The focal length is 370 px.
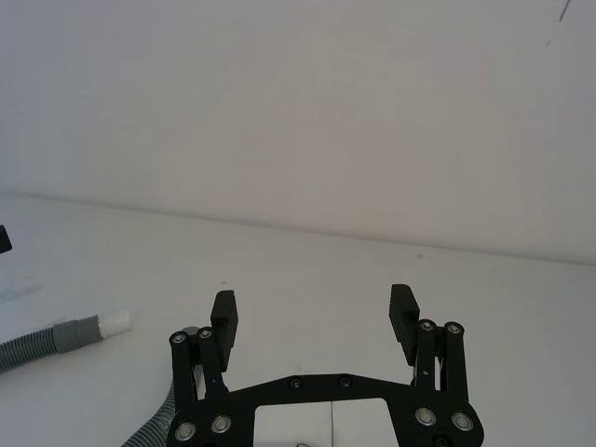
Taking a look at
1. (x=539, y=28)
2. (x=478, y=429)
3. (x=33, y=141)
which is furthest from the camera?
(x=33, y=141)

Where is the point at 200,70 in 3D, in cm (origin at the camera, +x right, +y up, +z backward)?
(-14.4, 22.3, -53.0)

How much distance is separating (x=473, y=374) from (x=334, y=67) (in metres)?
0.40

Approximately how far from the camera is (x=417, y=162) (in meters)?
0.54

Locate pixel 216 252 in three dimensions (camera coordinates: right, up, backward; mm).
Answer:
(-118, -41, -520)

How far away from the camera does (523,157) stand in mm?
511

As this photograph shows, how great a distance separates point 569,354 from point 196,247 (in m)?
0.47

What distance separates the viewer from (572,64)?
459 mm

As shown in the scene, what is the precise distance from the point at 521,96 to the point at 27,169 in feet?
2.69

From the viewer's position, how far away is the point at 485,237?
57.4 centimetres

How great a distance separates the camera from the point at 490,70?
471 millimetres

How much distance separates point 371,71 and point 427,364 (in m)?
0.44

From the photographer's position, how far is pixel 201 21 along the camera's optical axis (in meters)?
0.50

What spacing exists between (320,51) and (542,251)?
462 mm

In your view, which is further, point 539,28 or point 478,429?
point 539,28

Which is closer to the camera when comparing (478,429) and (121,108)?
(478,429)

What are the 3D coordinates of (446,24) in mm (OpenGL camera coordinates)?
(184, 250, -455)

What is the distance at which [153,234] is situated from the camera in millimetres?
567

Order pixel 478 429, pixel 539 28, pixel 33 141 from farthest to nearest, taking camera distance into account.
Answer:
pixel 33 141, pixel 539 28, pixel 478 429

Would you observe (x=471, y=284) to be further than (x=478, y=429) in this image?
Yes

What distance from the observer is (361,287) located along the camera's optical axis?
18.59 inches

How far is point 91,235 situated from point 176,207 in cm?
14.5

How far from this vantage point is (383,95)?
0.50 meters
